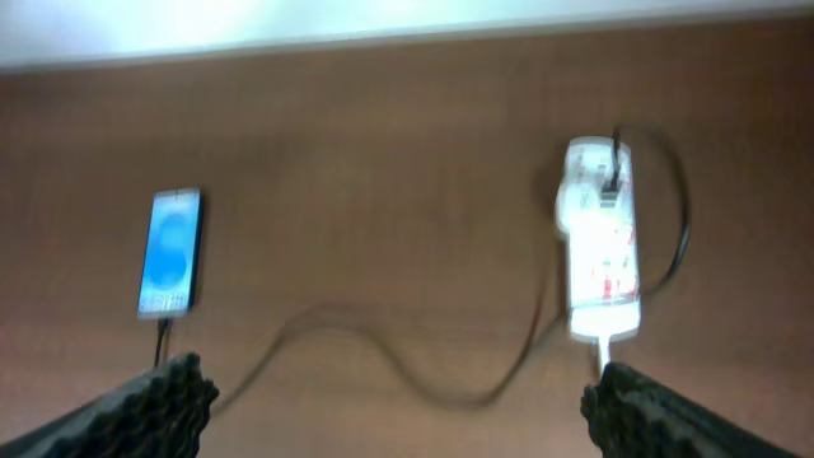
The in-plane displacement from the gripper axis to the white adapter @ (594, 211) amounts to 18.6 centimetres right and 8.3 centimetres down.
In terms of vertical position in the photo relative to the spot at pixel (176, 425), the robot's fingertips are further up.
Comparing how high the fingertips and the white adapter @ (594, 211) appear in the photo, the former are lower.
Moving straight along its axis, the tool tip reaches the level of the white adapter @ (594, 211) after 30.5 centimetres.
